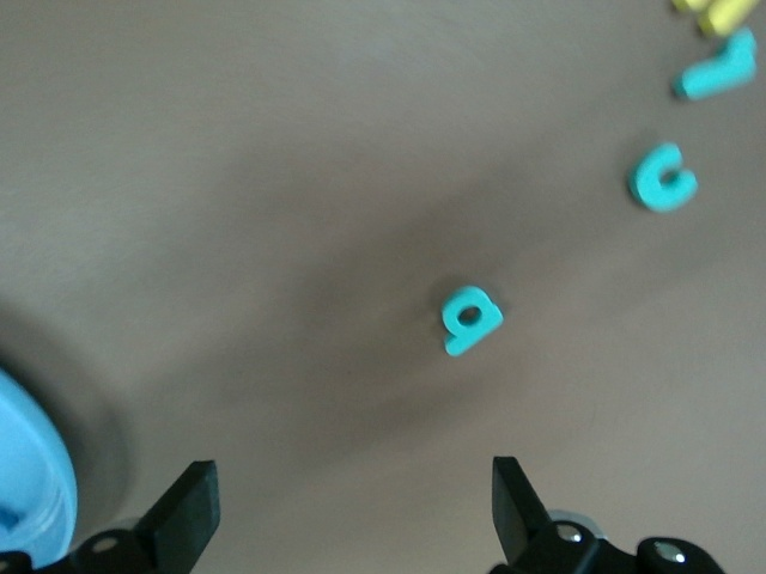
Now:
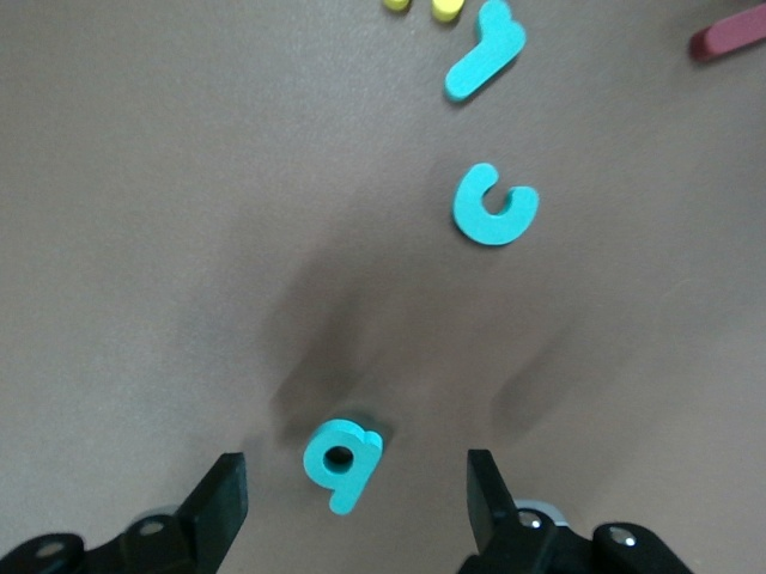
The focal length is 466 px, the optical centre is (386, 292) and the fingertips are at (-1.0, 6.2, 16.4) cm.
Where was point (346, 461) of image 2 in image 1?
[472, 319]
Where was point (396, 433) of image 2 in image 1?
[514, 310]
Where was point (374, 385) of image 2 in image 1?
[510, 273]
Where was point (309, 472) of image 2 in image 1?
[444, 317]
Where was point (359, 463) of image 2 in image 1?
[482, 323]
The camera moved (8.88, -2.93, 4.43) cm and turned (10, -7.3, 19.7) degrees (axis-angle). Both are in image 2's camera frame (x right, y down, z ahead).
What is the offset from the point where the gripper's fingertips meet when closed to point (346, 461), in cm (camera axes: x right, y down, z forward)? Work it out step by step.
Match in image 1: (472, 319)
Lens distortion: small
Corrected for the turn = (472, 319) rotated by (-10, 7.3, -19.7) degrees = (555, 360)
Shift in x = 555 - 346 = 209 px
Pixels from centre = 555 - 386 = 169 px
Depth = (focal length * move right - pixels from centre * move ahead) / shift = (466 * 8.88 - 169 * 4.43) / 209 = (4138.08 - 748.67) / 209 = 3389.41 / 209 = 16.2 cm
Right of the camera = (x - centre x) * depth / focal length = (346 - 386) * 16.2 / 466 = -1.4 cm
Down from the camera = (y - centre y) * depth / focal length = (461 - 292) * 16.2 / 466 = 5.9 cm
From the fingertips = (right, down, depth) - fingertips = (-1.4, 5.9, 16.2) - (-1.0, 6.2, 16.4) = (-0.4, -0.3, -0.2) cm
Between the fingers? yes
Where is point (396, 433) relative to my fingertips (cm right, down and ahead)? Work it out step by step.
Match in image 1: (514, 310)
Lens distortion: small
Corrected for the turn = (514, 310) rotated by (-10, 7.3, -19.7) degrees = (595, 336)
Shift in x = 595 - 396 = 199 px
Pixels from centre = 595 - 386 = 209 px
Depth = (focal length * move right - pixels from centre * move ahead) / shift = (466 * 8.88 - 209 * 4.43) / 199 = (4138.08 - 925.87) / 199 = 3212.21 / 199 = 16.1 cm
Right of the camera = (x - centre x) * depth / focal length = (396 - 386) * 16.1 / 466 = 0.3 cm
Down from the camera = (y - centre y) * depth / focal length = (433 - 292) * 16.1 / 466 = 4.9 cm
From the fingertips = (right, down, depth) - fingertips = (0.3, 4.9, 16.1) - (-1.0, 6.2, 16.4) = (1.3, -1.3, -0.3) cm
Between the fingers? maybe
